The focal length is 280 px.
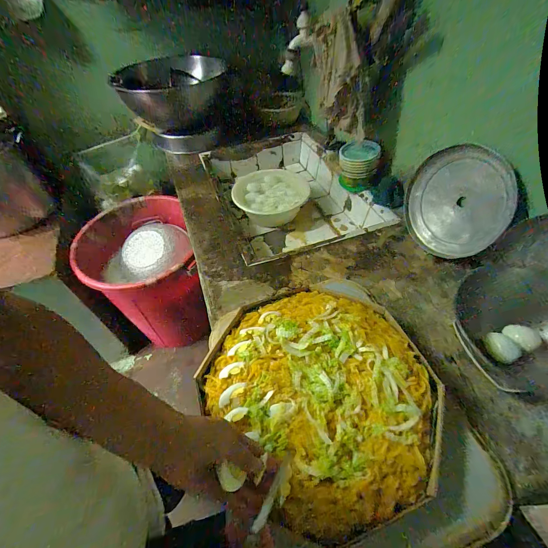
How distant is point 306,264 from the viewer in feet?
2.217

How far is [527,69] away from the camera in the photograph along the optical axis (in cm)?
55.9

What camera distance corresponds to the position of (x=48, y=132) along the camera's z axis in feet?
3.311

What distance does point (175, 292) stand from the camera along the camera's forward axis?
0.997 metres

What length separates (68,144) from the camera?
3.533 feet

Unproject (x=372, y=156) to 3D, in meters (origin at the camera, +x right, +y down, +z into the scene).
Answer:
(0.281, -0.337, 0.806)

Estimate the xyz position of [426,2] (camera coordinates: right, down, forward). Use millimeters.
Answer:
(288, -512, 531)

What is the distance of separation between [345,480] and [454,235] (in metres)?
0.548

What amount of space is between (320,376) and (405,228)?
474 millimetres

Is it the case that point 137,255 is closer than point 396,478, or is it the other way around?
point 396,478

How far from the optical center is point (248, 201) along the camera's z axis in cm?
92.8

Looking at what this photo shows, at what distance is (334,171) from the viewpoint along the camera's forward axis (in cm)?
90.3

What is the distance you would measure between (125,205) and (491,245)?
1.306m

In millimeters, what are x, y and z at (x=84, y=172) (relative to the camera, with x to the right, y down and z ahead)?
(-771, -413, 1145)

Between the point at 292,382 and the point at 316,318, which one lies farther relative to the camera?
the point at 316,318

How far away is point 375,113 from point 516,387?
671 mm

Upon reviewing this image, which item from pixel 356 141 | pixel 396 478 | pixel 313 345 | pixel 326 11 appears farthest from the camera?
pixel 356 141

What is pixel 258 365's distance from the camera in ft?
1.487

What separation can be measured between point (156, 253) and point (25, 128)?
576mm

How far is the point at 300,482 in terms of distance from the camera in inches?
13.99

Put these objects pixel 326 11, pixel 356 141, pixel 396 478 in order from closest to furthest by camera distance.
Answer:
pixel 396 478 < pixel 326 11 < pixel 356 141

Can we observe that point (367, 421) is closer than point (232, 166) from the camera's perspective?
Yes

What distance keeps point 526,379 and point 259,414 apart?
1.397 feet
